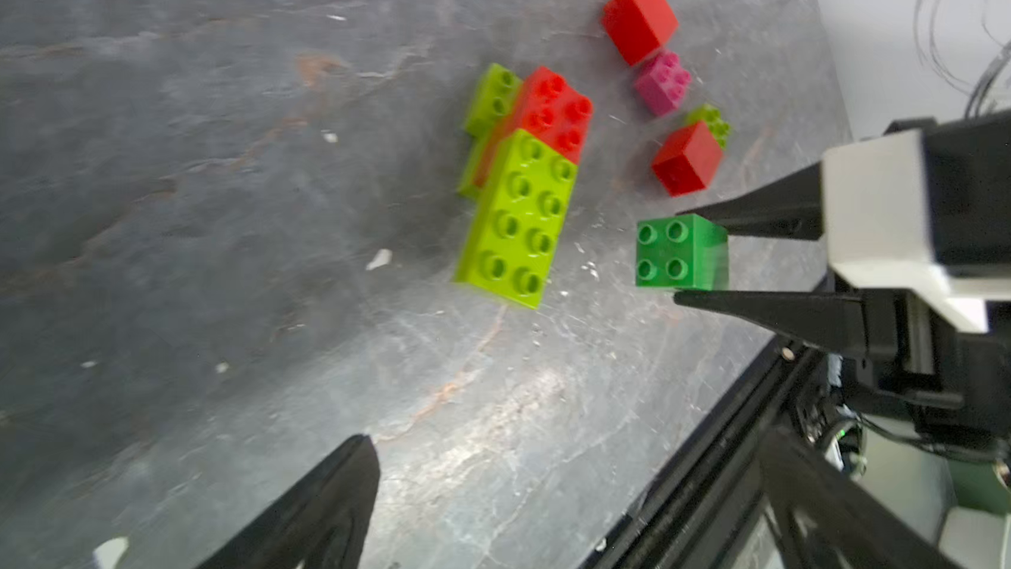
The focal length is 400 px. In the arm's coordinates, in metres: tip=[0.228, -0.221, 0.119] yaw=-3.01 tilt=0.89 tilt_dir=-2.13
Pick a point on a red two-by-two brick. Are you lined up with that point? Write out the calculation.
Red two-by-two brick: at (557, 115)
Spot straight below the gripper: (411, 384)
Offset right in the picture ≈ 0.039 m
Offset up in the picture ≈ 0.112 m
Picture right, in the arm's axes = (cos(yaw), sin(yaw)) = (cos(-3.01), sin(-3.01)) = (-0.991, -0.131)
Picture up, in the arm's axes = (-sin(yaw), cos(yaw)) = (0.131, -0.991)
Move = offset right × picture right + offset up × picture up = 0.039 × (-0.991, -0.131) + 0.112 × (0.131, -0.991) = (-0.024, -0.116) m
New position = tip + move = (0.228, -0.221) + (-0.024, -0.116) = (0.204, -0.337) m
Length of the move = √((-0.024)² + (-0.116)²) = 0.118 m
Lined up (within 0.02 m)? 0.118 ≥ 0.02, so no
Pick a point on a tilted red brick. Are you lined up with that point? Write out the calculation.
Tilted red brick: at (639, 18)
Spot straight below the gripper: (411, 384)
Offset right in the picture ≈ 0.127 m
Offset up in the picture ≈ 0.210 m
Picture right, in the arm's axes = (cos(yaw), sin(yaw)) = (cos(-3.01), sin(-3.01)) = (-0.991, -0.131)
Picture up, in the arm's axes = (-sin(yaw), cos(yaw)) = (0.131, -0.991)
Move = offset right × picture right + offset up × picture up = 0.127 × (-0.991, -0.131) + 0.210 × (0.131, -0.991) = (-0.098, -0.225) m
New position = tip + move = (0.228, -0.221) + (-0.098, -0.225) = (0.130, -0.446) m
Length of the move = √((-0.098)² + (-0.225)²) = 0.245 m
Lined up (within 0.02 m)? 0.245 ≥ 0.02, so no
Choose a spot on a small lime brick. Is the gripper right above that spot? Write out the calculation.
Small lime brick: at (712, 121)
Spot straight below the gripper: (411, 384)
Offset right in the picture ≈ 0.215 m
Offset up in the picture ≈ 0.167 m
Picture right, in the arm's axes = (cos(yaw), sin(yaw)) = (cos(-3.01), sin(-3.01)) = (-0.991, -0.131)
Picture up, in the arm's axes = (-sin(yaw), cos(yaw)) = (0.131, -0.991)
Move = offset right × picture right + offset up × picture up = 0.215 × (-0.991, -0.131) + 0.167 × (0.131, -0.991) = (-0.191, -0.194) m
New position = tip + move = (0.228, -0.221) + (-0.191, -0.194) = (0.037, -0.415) m
Length of the move = √((-0.191)² + (-0.194)²) = 0.272 m
Lined up (within 0.02 m)? 0.272 ≥ 0.02, so no
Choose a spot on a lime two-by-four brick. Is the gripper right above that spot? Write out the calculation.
Lime two-by-four brick: at (520, 216)
Spot straight below the gripper: (411, 384)
Offset right in the picture ≈ 0.020 m
Offset up in the picture ≈ 0.066 m
Picture right, in the arm's axes = (cos(yaw), sin(yaw)) = (cos(-3.01), sin(-3.01)) = (-0.991, -0.131)
Picture up, in the arm's axes = (-sin(yaw), cos(yaw)) = (0.131, -0.991)
Move = offset right × picture right + offset up × picture up = 0.020 × (-0.991, -0.131) + 0.066 × (0.131, -0.991) = (-0.011, -0.068) m
New position = tip + move = (0.228, -0.221) + (-0.011, -0.068) = (0.217, -0.289) m
Length of the move = √((-0.011)² + (-0.068)²) = 0.069 m
Lined up (within 0.02 m)? 0.069 ≥ 0.02, so no
